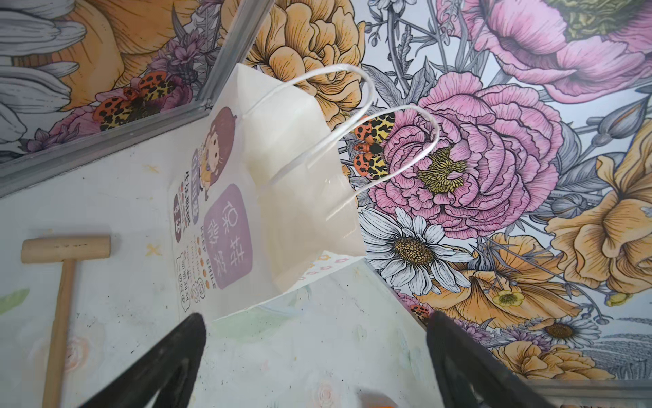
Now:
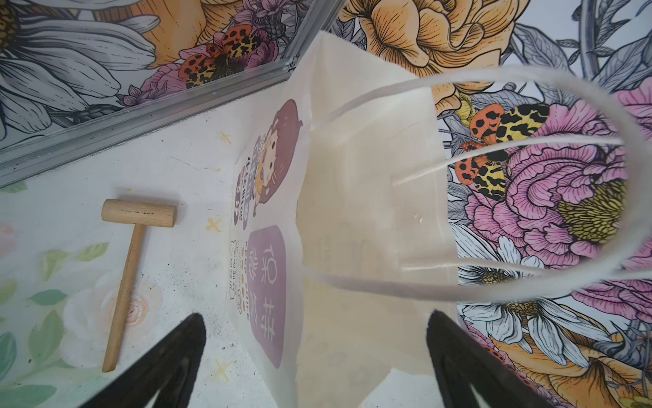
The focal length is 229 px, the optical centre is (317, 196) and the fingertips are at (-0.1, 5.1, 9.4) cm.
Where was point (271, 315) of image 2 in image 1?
[238, 244]
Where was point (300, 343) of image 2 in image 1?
[265, 237]
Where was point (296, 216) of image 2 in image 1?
[246, 166]
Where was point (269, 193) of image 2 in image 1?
[219, 171]
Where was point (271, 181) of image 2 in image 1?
[219, 163]
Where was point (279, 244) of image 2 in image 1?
[236, 194]
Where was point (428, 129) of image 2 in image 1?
[322, 125]
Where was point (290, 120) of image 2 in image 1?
[226, 119]
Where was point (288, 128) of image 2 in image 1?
[226, 125]
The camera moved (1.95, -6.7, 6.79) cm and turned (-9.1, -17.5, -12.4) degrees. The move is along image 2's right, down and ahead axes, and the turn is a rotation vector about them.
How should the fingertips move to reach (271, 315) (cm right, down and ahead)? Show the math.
Same point in image 1: (238, 244)
Lens distortion: small
Corrected for the turn = (238, 244) rotated by (9.1, 17.5, 12.4) degrees = (307, 196)
Shift in y = 196 - 315 = -119 px
Pixels from centre = 196 - 196 = 0 px
Depth = (focal length * move down - pixels from centre * move ahead) / shift = (229 * (-6.7) - 0 * 6.79) / (-119) = (-1534.3 - 0) / (-119) = -1534.3 / (-119) = 12.9 cm
Right of the camera: about -2.6 cm
Down from the camera: about 6.3 cm
From the fingertips = (right, down, depth) - fingertips = (-2.6, 6.3, 12.9) - (-0.1, 5.1, 9.4) = (-2.5, 1.2, 3.5) cm
Between the fingers? no
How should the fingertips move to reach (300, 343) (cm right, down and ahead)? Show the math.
Same point in image 1: (265, 237)
Lens distortion: small
Corrected for the turn = (265, 237) rotated by (9.1, 17.5, 12.4) degrees = (332, 195)
Shift in y = 195 - 343 = -148 px
Pixels from centre = 195 - 196 = -1 px
Depth = (focal length * move down - pixels from centre * move ahead) / shift = (229 * (-6.7) - (-1) * 6.79) / (-148) = (-1534.3 - (-6.79)) / (-148) = -1527.51 / (-148) = 10.3 cm
Right of the camera: about -0.8 cm
Down from the camera: about 6.2 cm
From the fingertips = (right, down, depth) - fingertips = (-0.8, 6.2, 10.3) - (-0.1, 5.1, 9.4) = (-0.7, 1.1, 0.9) cm
Between the fingers? maybe
